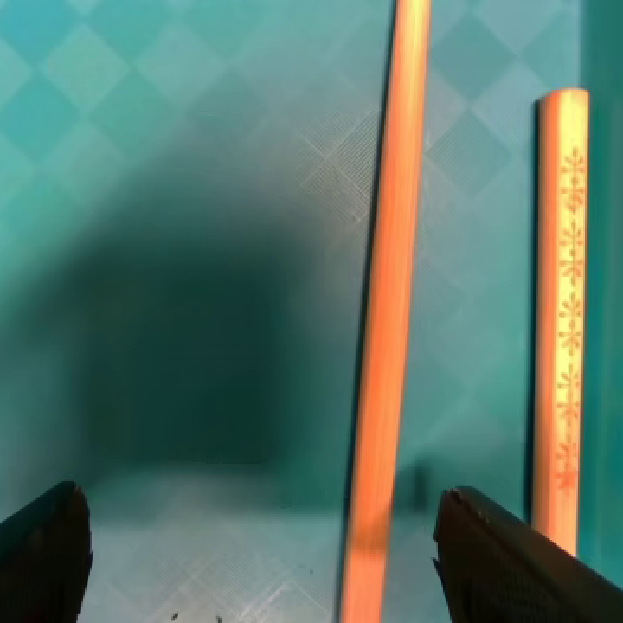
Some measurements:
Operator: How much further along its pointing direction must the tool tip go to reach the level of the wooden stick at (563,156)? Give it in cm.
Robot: 2.9 cm
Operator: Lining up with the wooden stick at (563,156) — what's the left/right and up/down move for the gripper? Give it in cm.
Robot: 5.3 cm right, 5.5 cm up
